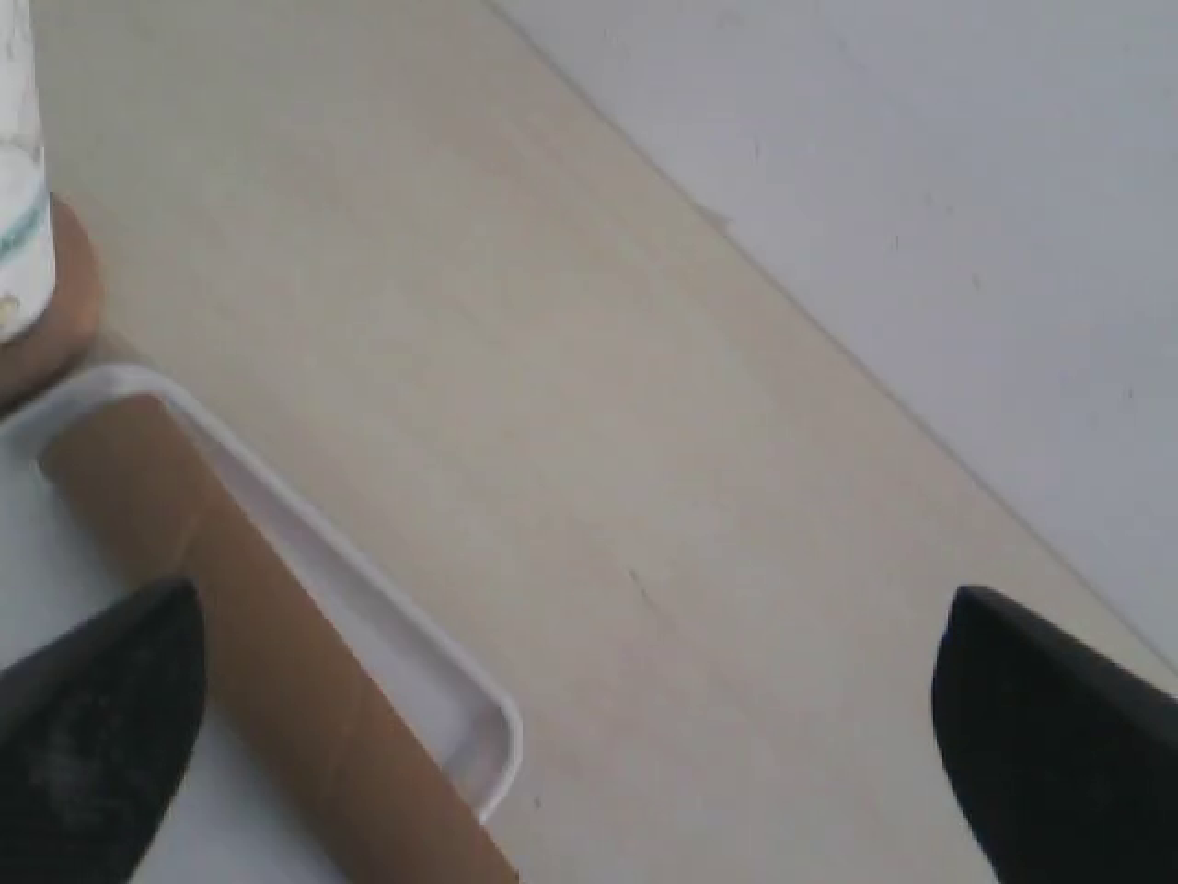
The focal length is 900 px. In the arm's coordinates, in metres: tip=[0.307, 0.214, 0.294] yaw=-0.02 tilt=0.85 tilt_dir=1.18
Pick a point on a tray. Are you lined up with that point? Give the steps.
Tray: at (230, 827)
Spot straight below the gripper: (304, 751)
Gap right in the picture ~ -0.016 m
Gap up in the picture ~ -0.025 m
Picture right, in the arm's axes = (cos(yaw), sin(yaw)) = (cos(-0.02), sin(-0.02)) = (1.000, -0.020)
Picture up, in the arm's axes = (-sin(yaw), cos(yaw)) = (0.020, 1.000)
Move = gap right * picture right + gap up * picture up = -0.016 * (1.000, -0.020) + (-0.025) * (0.020, 1.000) = (-0.017, -0.025) m
New position = tip + move = (0.307, 0.214) + (-0.017, -0.025) = (0.290, 0.189) m
Distance to move = sqrt((-0.017)**2 + (-0.025)**2) = 0.030 m
Lined up (within 0.02 m)? 0.030 >= 0.02, so no
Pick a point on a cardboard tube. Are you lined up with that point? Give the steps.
Cardboard tube: at (300, 698)
Spot straight below the gripper: (304, 751)
Gap right in the picture ~ -0.003 m
Gap up in the picture ~ 0.018 m
Picture right, in the arm's axes = (cos(yaw), sin(yaw)) = (cos(-0.02), sin(-0.02)) = (1.000, -0.020)
Picture up, in the arm's axes = (-sin(yaw), cos(yaw)) = (0.020, 1.000)
Move = gap right * picture right + gap up * picture up = -0.003 * (1.000, -0.020) + 0.018 * (0.020, 1.000) = (-0.003, 0.018) m
New position = tip + move = (0.307, 0.214) + (-0.003, 0.018) = (0.304, 0.232) m
Distance to move = sqrt((-0.003)**2 + 0.018**2) = 0.018 m
Lined up (within 0.02 m)? 0.018 < 0.02, so yes
